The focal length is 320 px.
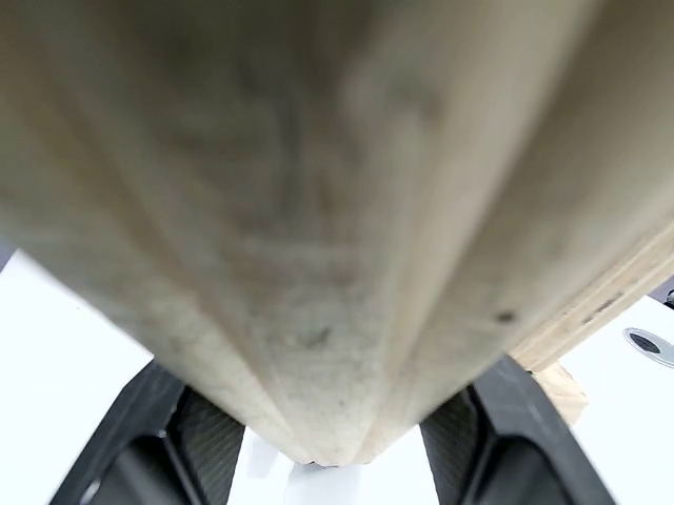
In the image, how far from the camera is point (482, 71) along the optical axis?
0.029 metres

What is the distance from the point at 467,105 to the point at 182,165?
0.095 feet

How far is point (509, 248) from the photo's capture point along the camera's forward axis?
0.129ft

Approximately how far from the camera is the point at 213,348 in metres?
0.053

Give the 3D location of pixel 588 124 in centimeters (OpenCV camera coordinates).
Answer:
(2.5, -1.5, 3.1)

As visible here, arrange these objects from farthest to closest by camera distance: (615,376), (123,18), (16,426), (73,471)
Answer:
(615,376), (16,426), (73,471), (123,18)

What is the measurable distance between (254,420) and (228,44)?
0.229 feet

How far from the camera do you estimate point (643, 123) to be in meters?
0.031

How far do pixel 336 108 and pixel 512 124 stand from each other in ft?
0.057

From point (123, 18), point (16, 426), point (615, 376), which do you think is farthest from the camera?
point (615, 376)

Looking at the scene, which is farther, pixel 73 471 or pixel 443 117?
pixel 73 471

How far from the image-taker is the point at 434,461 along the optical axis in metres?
0.075

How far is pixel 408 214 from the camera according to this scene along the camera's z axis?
0.120 feet

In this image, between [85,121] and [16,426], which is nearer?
[85,121]

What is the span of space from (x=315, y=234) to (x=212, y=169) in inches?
0.51

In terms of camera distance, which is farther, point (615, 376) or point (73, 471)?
point (615, 376)

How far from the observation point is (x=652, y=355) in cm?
26.6

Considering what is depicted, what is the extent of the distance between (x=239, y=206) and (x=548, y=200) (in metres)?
0.034

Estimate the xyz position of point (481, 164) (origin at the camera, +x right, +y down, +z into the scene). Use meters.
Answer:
(0.015, -0.011, 0.033)

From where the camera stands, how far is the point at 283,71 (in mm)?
29

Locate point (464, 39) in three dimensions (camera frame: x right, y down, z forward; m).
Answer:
(0.012, -0.021, 0.028)

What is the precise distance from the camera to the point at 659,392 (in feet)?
0.748
